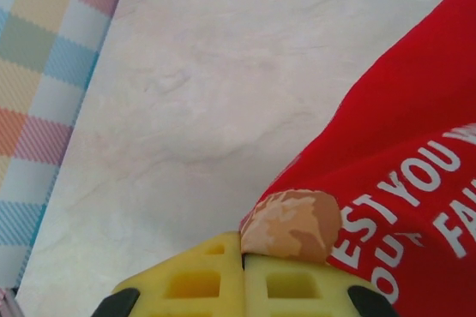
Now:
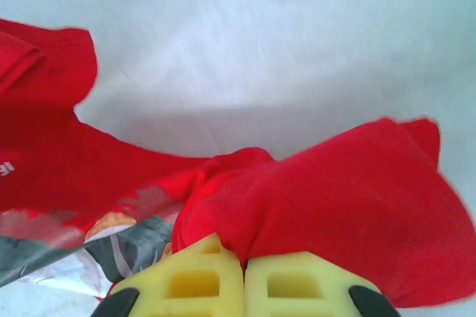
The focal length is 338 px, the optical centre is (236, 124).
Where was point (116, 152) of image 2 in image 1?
hidden
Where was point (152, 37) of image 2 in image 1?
[334, 58]
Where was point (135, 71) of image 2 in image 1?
[309, 95]
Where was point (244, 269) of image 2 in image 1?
on the gripper
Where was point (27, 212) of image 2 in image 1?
hidden
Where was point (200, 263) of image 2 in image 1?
on the gripper
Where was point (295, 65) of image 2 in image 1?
out of view
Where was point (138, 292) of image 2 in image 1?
on the gripper
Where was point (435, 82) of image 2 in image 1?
out of view
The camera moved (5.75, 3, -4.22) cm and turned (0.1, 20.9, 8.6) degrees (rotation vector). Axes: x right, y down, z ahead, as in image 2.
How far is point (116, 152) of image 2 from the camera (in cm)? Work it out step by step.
Same point in image 1: hidden, so can't triangulate
Depth ≈ 26.9 cm
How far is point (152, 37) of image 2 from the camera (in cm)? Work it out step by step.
Same point in image 1: (334, 58)
Lens distortion: small
Corrected for the turn = (334, 58) rotated by (-0.1, -20.9, -8.6) degrees = (198, 56)
Disparity in x = 198 - 152 = 46 px
Pixels from centre = 198 - 236 = -38 px
Depth = (focal length · move right - pixels from centre · move ahead) / disparity = (338 · 5.75 - (-38) · (-4.22)) / 46 = (1943.5 - 160.36) / 46 = 1783.14 / 46 = 38.8 cm
